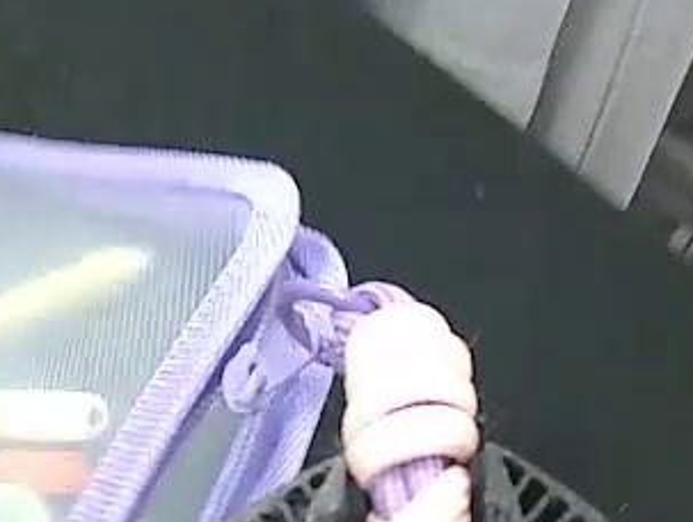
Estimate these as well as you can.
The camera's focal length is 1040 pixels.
- Point (184,120) or point (588,26): which one is nearer the camera?
- Of point (184,120) and point (588,26), the camera is closer to point (184,120).
- is point (19,101) closer than 0.8m to the camera
- Yes.
- Give the 3D distance separating point (387,117) and point (184,120).
- Measured point to point, point (387,117) and point (184,120) are 0.085m apart.
- What is the distance between the camera and point (321,223)?
- The picture puts point (321,223) at a depth of 0.418m.
- the depth at point (634,365)?
- As far as I can tell, point (634,365) is 0.417m from the camera.
